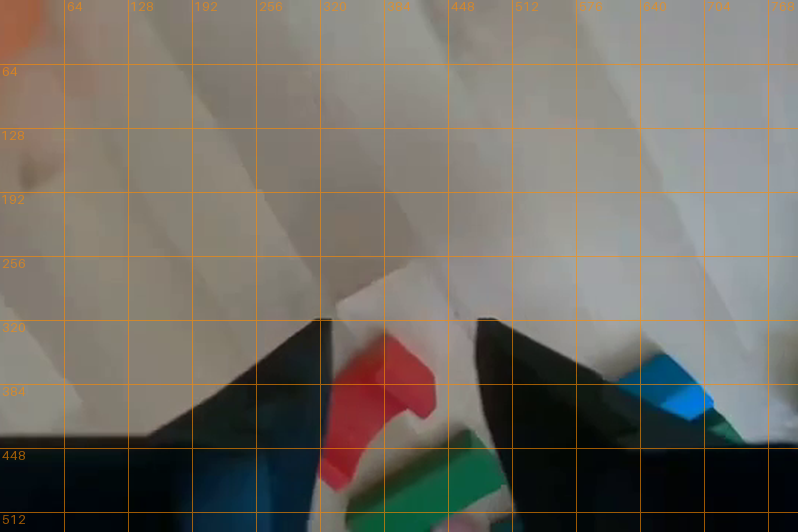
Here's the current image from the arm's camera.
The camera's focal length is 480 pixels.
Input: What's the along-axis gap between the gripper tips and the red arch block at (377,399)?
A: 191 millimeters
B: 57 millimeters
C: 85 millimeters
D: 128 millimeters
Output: C
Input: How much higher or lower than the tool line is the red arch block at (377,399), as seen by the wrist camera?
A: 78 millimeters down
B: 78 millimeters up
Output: A
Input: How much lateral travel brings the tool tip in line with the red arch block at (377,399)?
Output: 2 millimeters left
